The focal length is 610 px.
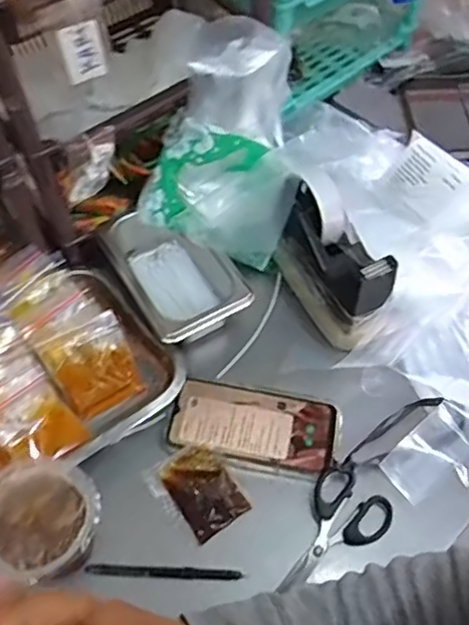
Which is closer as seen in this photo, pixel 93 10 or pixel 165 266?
pixel 93 10

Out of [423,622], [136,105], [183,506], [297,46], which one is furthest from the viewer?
[297,46]

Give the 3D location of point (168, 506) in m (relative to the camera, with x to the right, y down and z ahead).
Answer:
(-0.060, 0.178, 0.558)

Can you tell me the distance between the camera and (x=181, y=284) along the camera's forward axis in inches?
26.95

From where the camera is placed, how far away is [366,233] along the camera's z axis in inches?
26.53

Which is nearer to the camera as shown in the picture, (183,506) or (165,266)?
(183,506)

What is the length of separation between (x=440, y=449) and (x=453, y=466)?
20mm

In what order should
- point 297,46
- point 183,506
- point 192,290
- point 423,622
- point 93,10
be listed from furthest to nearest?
point 297,46 → point 192,290 → point 183,506 → point 93,10 → point 423,622

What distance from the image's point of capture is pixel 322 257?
60.7 centimetres

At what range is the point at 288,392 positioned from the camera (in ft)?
2.00

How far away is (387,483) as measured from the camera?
0.56 m

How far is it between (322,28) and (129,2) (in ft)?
1.11

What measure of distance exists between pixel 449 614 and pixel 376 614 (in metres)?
0.05

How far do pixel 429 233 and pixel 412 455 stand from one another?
0.26 meters

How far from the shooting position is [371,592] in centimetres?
37.2

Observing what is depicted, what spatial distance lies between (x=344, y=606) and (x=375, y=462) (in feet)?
0.71

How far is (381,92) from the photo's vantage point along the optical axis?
0.83 meters

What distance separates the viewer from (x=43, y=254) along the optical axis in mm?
630

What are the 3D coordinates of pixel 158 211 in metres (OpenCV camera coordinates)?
(-0.079, -0.106, 0.646)

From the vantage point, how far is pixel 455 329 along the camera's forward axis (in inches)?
25.26

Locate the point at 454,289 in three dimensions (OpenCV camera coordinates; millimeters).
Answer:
(243, -26, 659)

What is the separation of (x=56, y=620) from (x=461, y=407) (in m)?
0.45

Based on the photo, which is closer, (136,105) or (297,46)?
(136,105)
